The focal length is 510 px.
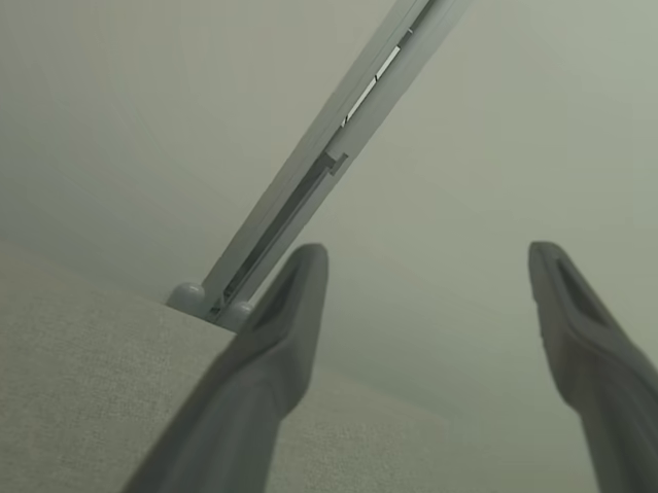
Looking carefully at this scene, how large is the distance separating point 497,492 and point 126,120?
1.849ft

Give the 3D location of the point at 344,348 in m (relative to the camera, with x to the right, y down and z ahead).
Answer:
(0.027, 0.157, 0.825)

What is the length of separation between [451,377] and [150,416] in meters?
0.627

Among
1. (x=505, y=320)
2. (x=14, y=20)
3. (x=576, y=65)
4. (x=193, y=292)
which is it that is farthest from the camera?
(x=505, y=320)

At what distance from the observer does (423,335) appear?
0.827 meters

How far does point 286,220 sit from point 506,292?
36.6cm

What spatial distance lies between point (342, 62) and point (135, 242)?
345 millimetres

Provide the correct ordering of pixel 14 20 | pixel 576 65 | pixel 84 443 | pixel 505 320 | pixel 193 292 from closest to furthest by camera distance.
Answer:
pixel 84 443 < pixel 14 20 < pixel 576 65 < pixel 193 292 < pixel 505 320

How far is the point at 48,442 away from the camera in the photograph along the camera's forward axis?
289 mm

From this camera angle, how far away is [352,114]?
2.153ft

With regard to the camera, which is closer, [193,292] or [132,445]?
[132,445]

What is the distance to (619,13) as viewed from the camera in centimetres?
60.7

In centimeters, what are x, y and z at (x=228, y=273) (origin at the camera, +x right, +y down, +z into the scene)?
(-13.3, 3.5, 74.3)

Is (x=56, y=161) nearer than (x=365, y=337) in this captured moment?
Yes

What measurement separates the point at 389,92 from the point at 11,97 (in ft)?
1.384

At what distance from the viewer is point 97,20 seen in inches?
22.69

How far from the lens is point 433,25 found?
1.995 feet

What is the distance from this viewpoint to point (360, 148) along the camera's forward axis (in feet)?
2.227

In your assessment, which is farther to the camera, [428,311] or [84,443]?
[428,311]

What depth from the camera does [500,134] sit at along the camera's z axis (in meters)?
0.679

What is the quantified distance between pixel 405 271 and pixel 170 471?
712 mm

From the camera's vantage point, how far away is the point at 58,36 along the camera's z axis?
58.2 cm

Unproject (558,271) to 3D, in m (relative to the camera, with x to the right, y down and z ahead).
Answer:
(0.041, 0.005, 0.088)
